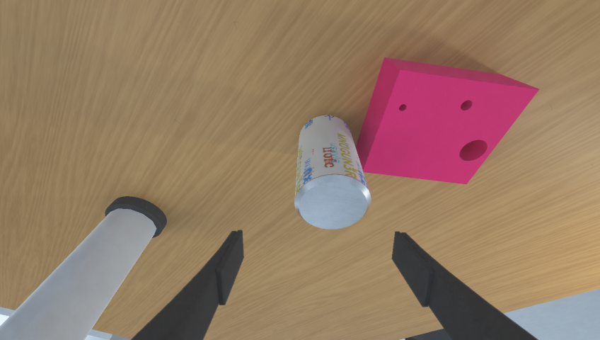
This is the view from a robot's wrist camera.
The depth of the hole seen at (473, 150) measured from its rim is 2cm.
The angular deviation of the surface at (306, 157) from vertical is 0°.
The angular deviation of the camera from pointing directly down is 37°.
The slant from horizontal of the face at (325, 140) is 90°.
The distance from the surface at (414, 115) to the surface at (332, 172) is 11cm.
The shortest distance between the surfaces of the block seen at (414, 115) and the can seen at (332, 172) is 1cm.
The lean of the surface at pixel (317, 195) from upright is 90°.
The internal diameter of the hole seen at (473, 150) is 3cm.
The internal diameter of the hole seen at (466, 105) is 1cm.
